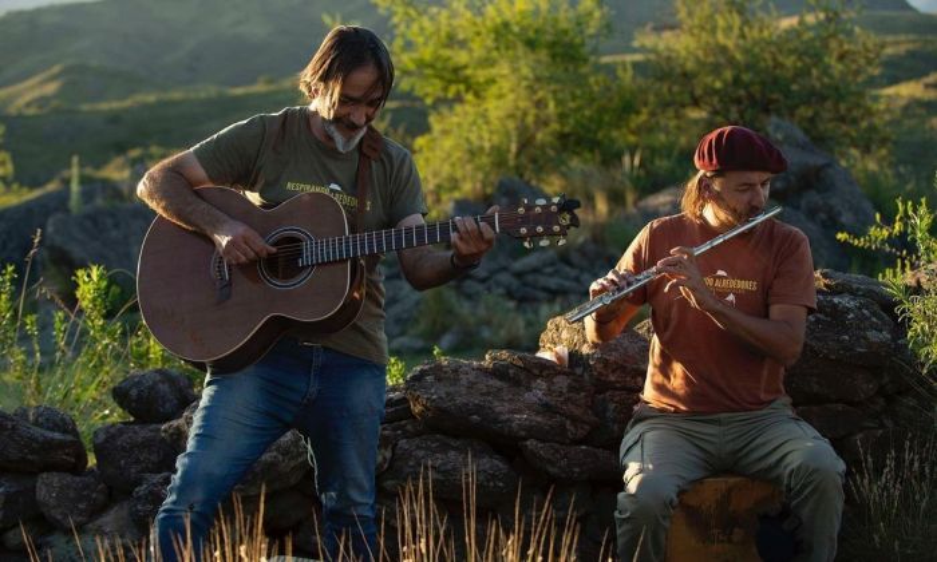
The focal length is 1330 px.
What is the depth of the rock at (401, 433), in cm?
493.9
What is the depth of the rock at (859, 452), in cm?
499.6
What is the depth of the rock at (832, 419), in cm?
498.8
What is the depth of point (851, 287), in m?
5.238
